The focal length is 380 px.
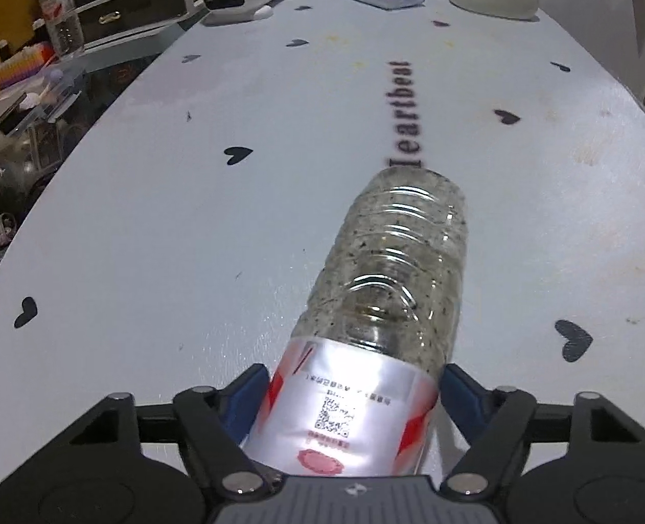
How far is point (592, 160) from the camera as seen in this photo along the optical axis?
0.932 ft

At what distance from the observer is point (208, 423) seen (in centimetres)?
8.4

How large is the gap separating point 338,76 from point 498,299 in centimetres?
29.8

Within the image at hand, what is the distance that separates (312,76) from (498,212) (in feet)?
0.846

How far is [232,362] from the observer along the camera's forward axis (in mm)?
195

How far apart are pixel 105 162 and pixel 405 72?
12.95 inches

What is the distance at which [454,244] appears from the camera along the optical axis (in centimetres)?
16.2

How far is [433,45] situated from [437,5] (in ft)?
0.791

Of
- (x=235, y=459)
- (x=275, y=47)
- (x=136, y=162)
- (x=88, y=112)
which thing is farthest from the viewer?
(x=88, y=112)

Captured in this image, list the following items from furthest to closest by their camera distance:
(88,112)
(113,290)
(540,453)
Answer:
(88,112) > (113,290) > (540,453)

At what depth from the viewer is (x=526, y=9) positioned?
0.520 metres

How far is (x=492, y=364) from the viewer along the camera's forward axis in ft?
0.597

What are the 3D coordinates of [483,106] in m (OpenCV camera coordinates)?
(0.158, -0.159, 0.336)

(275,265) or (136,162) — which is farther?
(136,162)

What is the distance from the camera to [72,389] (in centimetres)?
18.7

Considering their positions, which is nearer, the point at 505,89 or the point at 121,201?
the point at 121,201

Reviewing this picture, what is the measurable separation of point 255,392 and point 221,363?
0.254 ft

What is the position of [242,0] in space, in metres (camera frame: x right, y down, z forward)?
(-0.138, -0.420, 0.499)

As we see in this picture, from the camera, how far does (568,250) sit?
223 mm

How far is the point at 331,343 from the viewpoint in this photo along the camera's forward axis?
0.126m

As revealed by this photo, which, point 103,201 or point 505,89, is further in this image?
point 505,89

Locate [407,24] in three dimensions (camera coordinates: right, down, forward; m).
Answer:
(0.121, -0.369, 0.495)

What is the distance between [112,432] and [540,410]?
0.374 feet
